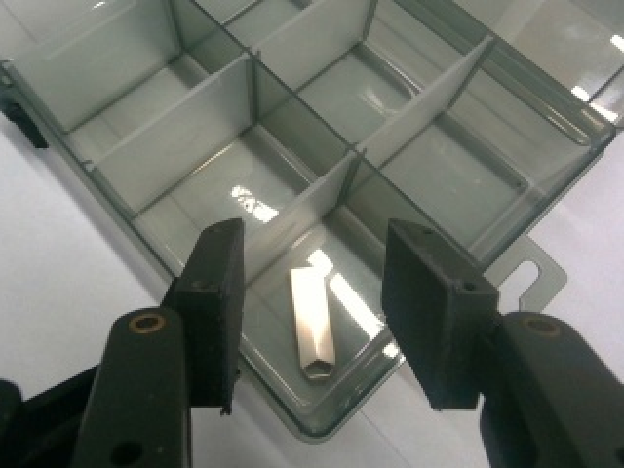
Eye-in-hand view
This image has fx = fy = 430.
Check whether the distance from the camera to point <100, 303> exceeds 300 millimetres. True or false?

false

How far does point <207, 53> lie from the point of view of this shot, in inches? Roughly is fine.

6 inches

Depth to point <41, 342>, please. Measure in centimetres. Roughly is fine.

14 centimetres

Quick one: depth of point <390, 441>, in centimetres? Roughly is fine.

14 centimetres

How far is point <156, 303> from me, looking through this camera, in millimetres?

148 millimetres

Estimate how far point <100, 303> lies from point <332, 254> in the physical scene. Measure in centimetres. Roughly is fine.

9 centimetres

